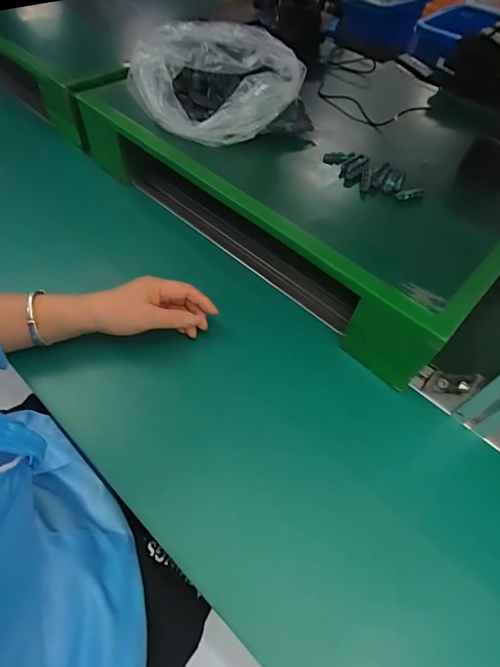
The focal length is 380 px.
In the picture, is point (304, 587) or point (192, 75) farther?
point (192, 75)

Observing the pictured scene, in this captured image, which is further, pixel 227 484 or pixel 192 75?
pixel 192 75

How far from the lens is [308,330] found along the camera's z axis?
19.11 inches

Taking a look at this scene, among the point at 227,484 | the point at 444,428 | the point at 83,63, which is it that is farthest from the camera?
the point at 83,63

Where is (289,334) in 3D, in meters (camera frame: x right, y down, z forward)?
(0.050, 0.002, 0.488)

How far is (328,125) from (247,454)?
0.504 meters

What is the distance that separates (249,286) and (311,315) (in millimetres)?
93

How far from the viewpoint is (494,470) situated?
398 millimetres

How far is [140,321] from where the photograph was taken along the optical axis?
16.07 inches

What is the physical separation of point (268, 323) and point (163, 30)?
0.413 metres

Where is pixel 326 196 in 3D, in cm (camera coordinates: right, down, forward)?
(9.9, -17.6, 49.4)

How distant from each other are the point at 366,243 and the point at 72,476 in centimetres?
45.9

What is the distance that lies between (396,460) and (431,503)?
0.055 metres

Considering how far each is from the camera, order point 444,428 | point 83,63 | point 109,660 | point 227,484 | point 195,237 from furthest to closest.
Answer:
point 83,63, point 195,237, point 227,484, point 444,428, point 109,660

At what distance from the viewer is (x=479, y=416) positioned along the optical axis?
1.321 ft

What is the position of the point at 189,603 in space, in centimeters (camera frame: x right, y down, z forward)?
(-6.8, 30.2, 43.1)

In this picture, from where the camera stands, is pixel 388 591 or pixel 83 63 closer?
pixel 388 591

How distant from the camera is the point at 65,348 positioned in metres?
0.438

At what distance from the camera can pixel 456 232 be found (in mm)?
471

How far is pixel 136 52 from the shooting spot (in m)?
0.520

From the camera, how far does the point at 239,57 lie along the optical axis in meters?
0.540

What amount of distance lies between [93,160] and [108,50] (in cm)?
67.2

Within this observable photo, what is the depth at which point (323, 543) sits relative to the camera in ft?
1.467
